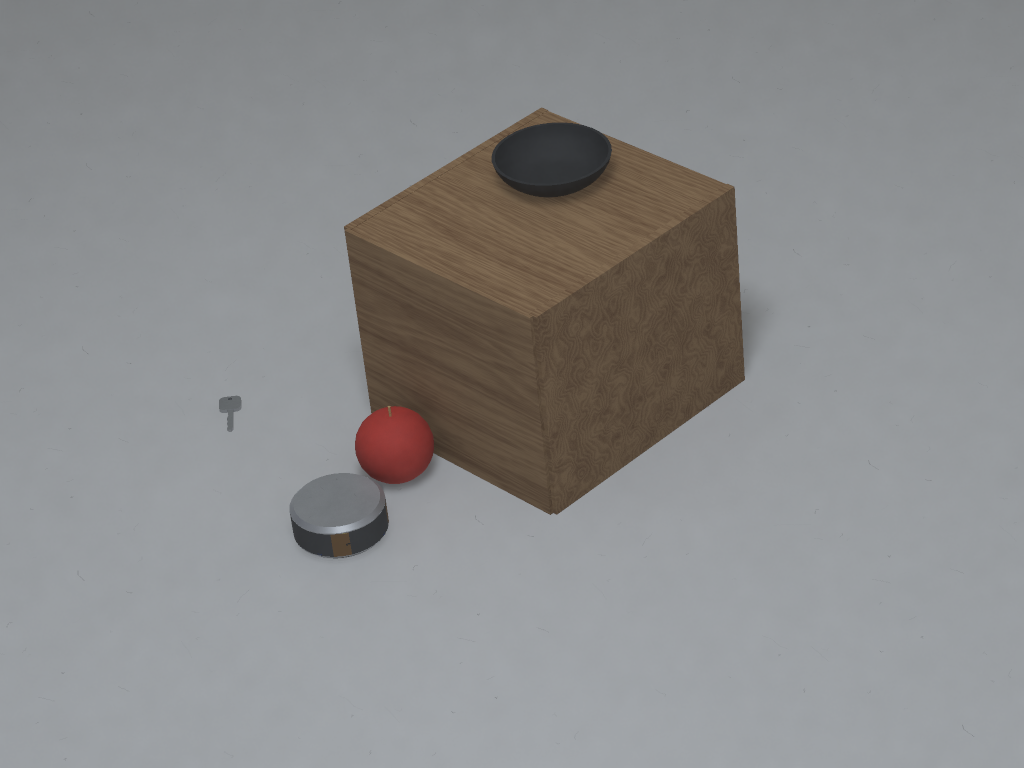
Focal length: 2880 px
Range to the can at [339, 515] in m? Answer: 2.51 meters
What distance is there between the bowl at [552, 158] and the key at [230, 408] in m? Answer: 0.39 meters
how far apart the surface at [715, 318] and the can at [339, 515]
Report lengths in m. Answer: 0.39 meters
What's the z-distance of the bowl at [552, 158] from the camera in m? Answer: 2.62 meters
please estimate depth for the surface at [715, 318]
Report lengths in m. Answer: 2.61 meters
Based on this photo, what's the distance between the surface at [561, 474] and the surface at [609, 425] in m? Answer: 0.07 meters
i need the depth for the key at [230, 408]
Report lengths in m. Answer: 2.71 meters
